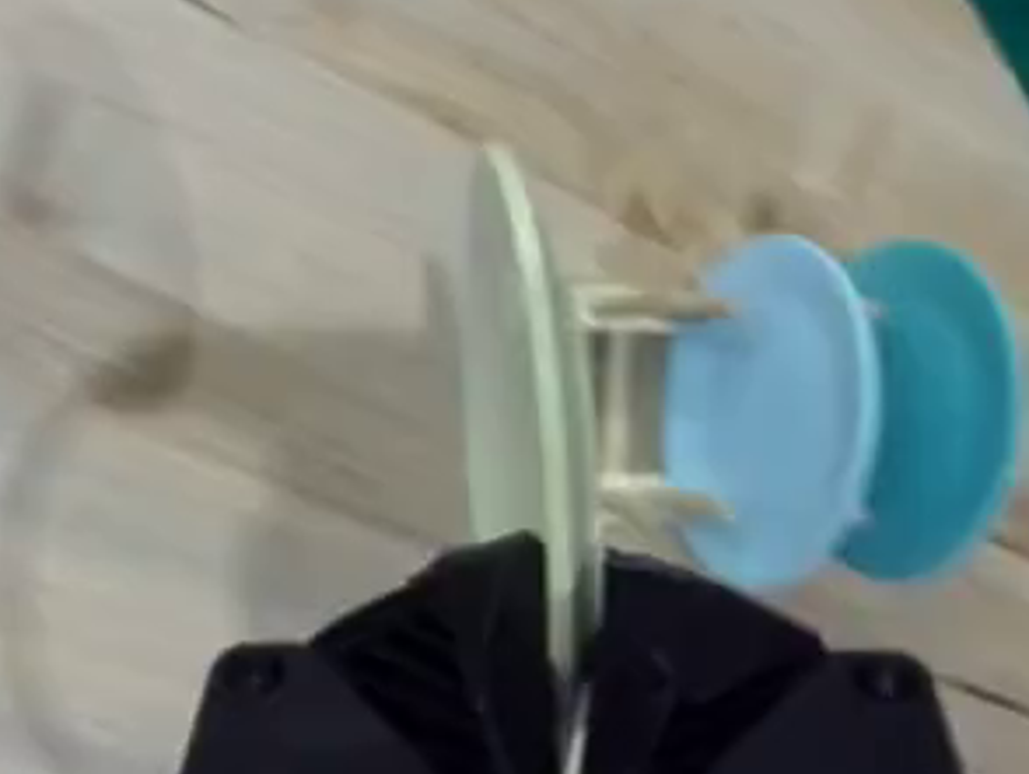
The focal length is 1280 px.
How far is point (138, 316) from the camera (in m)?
0.415
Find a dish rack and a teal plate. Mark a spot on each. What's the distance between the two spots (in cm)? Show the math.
Dish rack: at (642, 429), depth ≈ 46.4 cm
Teal plate: at (953, 401), depth ≈ 40.1 cm
Offset across the image ≈ 9.3 cm
Depth offset = 46.4 − 40.1 = 6.3 cm
Total distance = √(offset across the image² + depth offset²) = √(9.3² + 6.3²) = 11.2 cm
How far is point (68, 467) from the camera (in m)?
0.412
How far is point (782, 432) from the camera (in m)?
0.402
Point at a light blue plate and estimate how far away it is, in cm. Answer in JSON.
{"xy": [778, 415], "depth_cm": 40.4}
